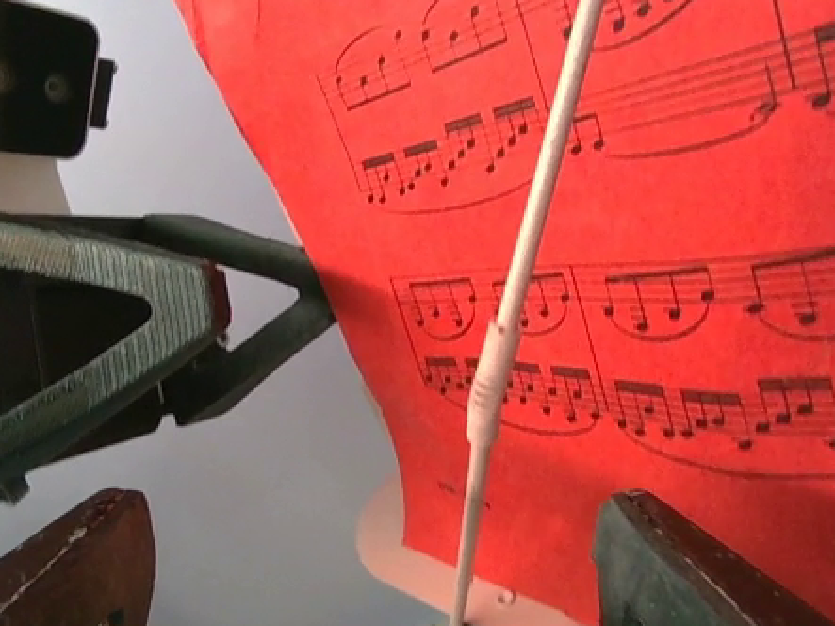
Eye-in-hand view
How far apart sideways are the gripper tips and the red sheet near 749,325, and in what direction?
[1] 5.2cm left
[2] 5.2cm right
[2]
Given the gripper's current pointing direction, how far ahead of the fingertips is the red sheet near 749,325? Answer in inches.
0.7in
